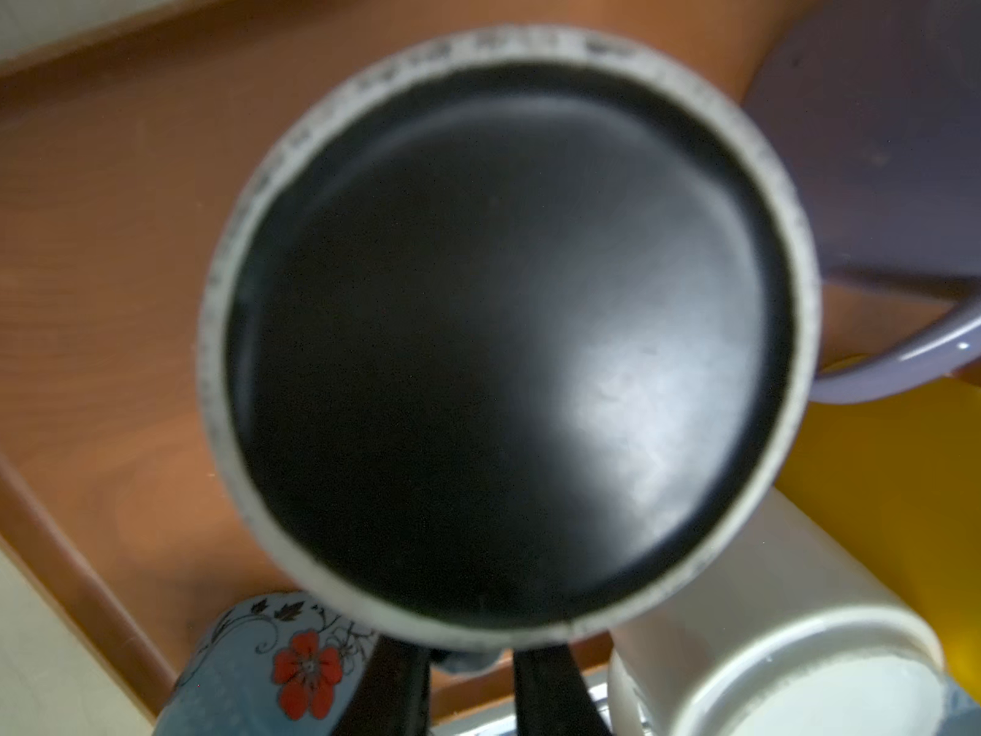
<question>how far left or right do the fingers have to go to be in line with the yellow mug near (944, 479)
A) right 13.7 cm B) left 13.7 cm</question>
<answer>A</answer>
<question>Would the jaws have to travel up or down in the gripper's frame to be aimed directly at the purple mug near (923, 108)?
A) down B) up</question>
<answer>B</answer>
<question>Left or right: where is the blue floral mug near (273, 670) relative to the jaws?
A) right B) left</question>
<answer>B</answer>
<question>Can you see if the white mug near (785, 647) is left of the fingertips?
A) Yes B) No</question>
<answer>B</answer>
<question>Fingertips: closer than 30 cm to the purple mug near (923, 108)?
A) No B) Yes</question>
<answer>B</answer>
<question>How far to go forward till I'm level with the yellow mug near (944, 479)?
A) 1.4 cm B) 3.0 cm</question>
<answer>B</answer>
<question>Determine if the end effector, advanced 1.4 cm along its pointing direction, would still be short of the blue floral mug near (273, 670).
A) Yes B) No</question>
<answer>A</answer>
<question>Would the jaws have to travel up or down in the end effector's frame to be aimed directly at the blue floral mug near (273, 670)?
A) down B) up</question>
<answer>A</answer>
